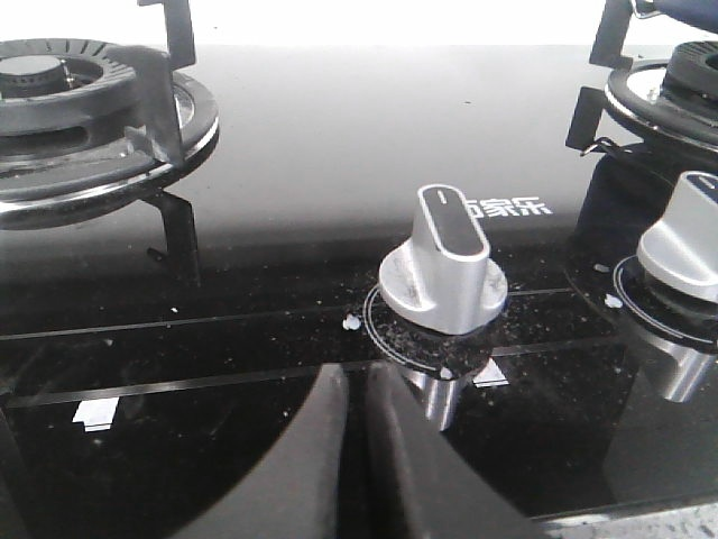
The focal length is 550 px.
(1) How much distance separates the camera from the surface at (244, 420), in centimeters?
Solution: ~15.6 centimeters.
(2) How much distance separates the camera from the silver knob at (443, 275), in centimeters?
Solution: ~16.0 centimeters.
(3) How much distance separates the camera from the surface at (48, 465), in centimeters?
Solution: ~14.2 centimeters.
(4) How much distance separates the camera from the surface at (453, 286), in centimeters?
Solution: ~16.0 centimeters.
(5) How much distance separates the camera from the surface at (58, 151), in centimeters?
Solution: ~26.5 centimeters.
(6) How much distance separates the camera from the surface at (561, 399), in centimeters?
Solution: ~16.6 centimeters.
